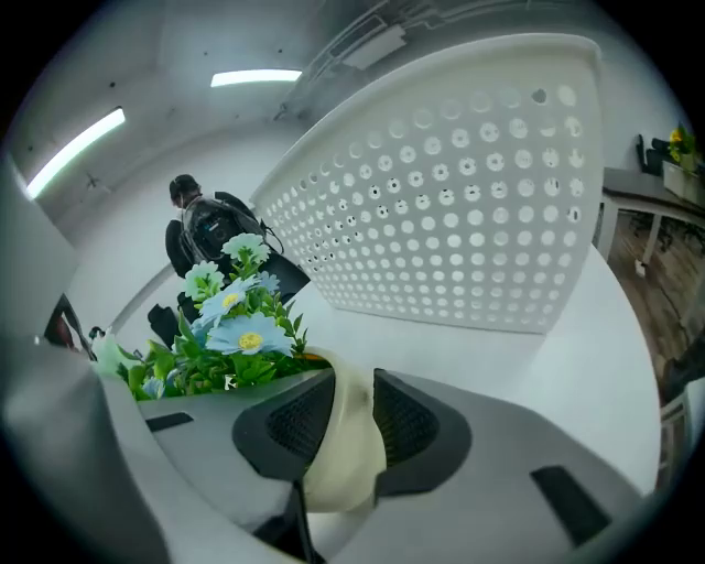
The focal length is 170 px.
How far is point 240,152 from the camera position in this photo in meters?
2.091

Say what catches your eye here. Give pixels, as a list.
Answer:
- cream rounded pot (343, 468)

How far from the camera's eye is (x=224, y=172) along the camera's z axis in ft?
6.589

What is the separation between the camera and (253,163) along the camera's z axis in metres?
2.297
